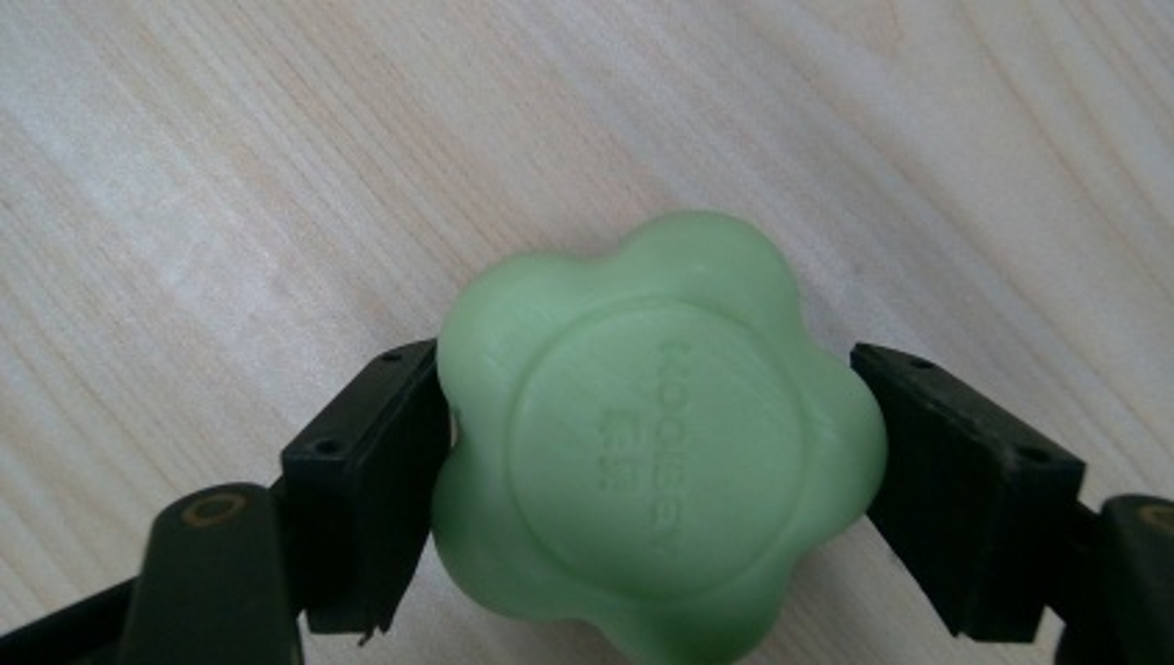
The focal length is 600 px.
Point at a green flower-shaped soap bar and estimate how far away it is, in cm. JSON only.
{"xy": [665, 458], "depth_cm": 6.7}
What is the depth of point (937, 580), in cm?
7.3
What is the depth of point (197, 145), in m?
0.110
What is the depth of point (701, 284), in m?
0.068
